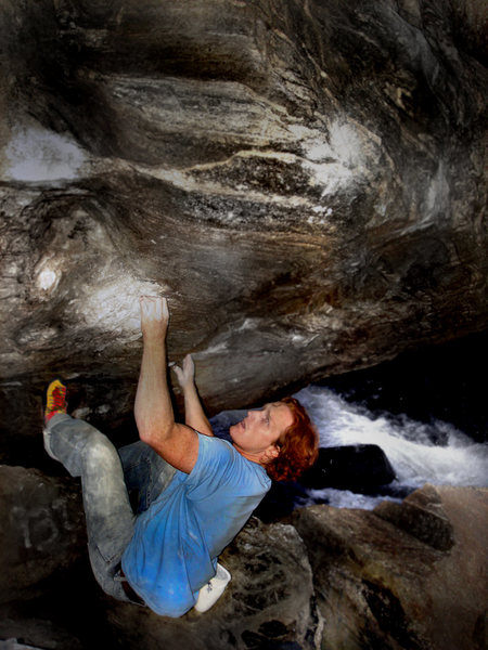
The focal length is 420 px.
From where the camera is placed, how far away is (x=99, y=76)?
1978mm

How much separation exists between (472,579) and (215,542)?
6.68ft

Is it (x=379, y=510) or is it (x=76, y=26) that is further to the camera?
(x=379, y=510)

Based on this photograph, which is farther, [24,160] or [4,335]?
[4,335]

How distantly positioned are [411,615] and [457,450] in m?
3.08

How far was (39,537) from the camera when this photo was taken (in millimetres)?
2975

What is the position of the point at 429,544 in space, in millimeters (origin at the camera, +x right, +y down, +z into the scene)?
(1472, 1738, 3357)

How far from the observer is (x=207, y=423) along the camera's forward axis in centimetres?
285

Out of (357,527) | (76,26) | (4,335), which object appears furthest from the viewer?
(357,527)

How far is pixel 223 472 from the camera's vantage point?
6.64 feet

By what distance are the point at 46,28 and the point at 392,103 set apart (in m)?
1.78

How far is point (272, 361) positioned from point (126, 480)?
4.71ft

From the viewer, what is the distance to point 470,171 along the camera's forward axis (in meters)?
2.68

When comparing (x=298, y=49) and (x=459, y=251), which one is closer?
(x=298, y=49)

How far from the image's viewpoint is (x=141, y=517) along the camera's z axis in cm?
232

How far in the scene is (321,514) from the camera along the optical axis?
3.89 metres

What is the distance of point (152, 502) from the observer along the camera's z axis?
2.49 meters

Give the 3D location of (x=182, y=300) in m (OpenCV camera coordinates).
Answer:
(-0.39, -0.16, 2.73)

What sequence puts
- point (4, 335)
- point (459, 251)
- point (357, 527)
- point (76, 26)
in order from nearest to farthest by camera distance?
point (76, 26) → point (4, 335) → point (459, 251) → point (357, 527)

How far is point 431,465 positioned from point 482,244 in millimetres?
3282

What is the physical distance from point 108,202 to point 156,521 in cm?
170

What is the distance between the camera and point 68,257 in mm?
2334

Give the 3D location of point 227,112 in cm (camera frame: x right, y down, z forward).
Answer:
(-8, -104, 207)
